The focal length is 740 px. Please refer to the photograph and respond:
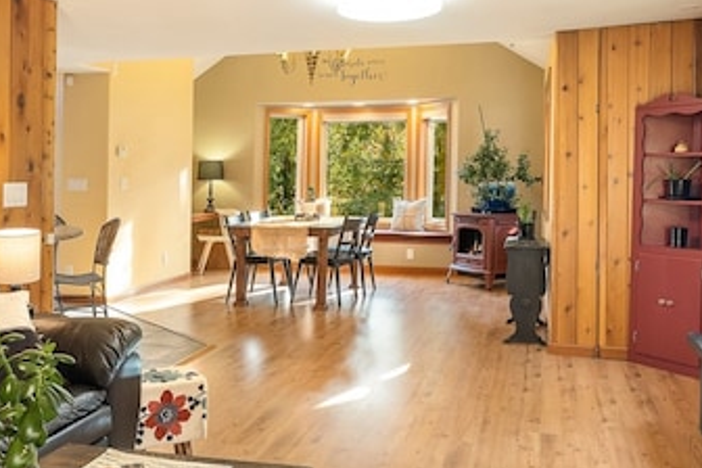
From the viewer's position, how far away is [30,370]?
119 cm

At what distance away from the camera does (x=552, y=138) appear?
5.54m

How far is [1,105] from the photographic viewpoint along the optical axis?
13.3ft

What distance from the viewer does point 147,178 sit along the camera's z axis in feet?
26.6

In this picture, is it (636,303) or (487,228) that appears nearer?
(636,303)

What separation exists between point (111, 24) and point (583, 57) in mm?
3243

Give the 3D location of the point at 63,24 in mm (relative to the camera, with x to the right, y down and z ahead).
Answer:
(-1965, -1430, 5083)

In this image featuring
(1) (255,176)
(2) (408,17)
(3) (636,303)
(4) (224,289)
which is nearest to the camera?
(2) (408,17)

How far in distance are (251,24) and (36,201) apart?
1.81m

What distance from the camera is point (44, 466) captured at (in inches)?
75.1

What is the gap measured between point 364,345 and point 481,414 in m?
1.78

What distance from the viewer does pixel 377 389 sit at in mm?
4403

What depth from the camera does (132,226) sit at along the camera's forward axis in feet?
25.8

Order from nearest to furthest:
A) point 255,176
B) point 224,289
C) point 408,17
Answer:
1. point 408,17
2. point 224,289
3. point 255,176

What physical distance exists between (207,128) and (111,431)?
327 inches

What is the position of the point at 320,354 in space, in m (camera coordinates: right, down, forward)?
(-0.22, 0.87, 5.30)

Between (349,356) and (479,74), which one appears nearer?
(349,356)

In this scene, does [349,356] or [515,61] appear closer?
[349,356]

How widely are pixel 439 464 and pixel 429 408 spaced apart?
0.84 meters

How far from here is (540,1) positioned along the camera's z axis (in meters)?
4.38

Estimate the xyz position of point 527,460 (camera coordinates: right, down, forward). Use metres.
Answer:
(0.78, 1.01, 3.26)

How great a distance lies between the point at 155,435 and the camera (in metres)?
2.92

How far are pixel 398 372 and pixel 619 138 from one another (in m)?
2.20
